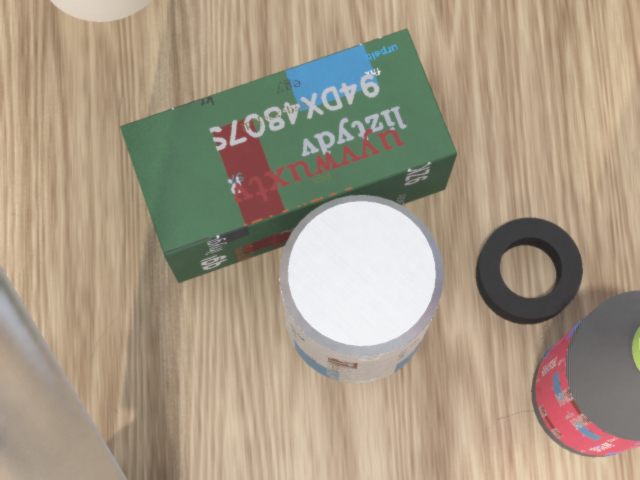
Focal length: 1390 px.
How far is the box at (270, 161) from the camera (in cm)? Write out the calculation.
True size ≈ 15.0 cm
Edges: (147, 205), (437, 104)
Apparent size = √((437 - 147)² + (205 - 104)²) = 307 px
Distance from the camera = focal length × true size / apparent size = 1390 × 15.0 / 307 = 67.9 cm
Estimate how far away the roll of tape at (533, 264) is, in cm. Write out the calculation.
True size ≈ 5.6 cm
Edges: (490, 308), (566, 232)
Apparent size = √((566 - 490)² + (308 - 232)²) = 107 px
Distance from the camera = focal length × true size / apparent size = 1390 × 5.6 / 107 = 72.7 cm
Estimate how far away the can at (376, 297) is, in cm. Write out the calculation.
True size ≈ 7.3 cm
Edges: (283, 251), (428, 323)
Apparent size = √((428 - 283)² + (323 - 251)²) = 162 px
Distance from the camera = focal length × true size / apparent size = 1390 × 7.3 / 162 = 62.6 cm
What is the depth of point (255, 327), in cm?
72.6
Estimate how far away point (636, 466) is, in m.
0.71
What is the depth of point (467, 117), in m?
0.75
